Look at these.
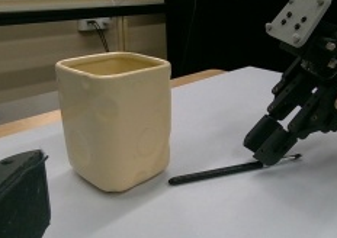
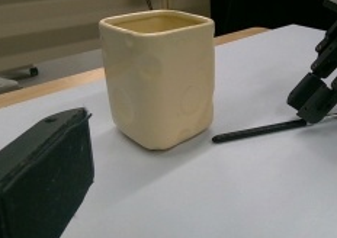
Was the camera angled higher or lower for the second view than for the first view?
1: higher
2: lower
2
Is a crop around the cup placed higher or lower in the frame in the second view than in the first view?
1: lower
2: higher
2
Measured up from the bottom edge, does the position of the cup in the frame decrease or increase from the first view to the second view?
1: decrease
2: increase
2
